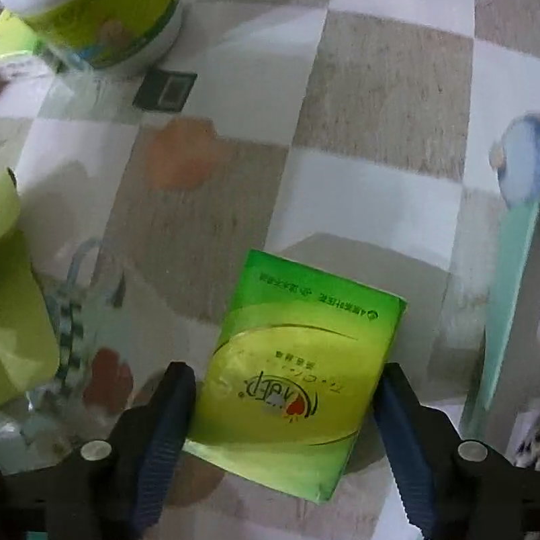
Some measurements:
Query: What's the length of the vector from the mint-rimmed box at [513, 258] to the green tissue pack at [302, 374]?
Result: 6.6 cm
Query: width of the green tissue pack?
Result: 4.3 cm
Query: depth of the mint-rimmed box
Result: 10.1 cm
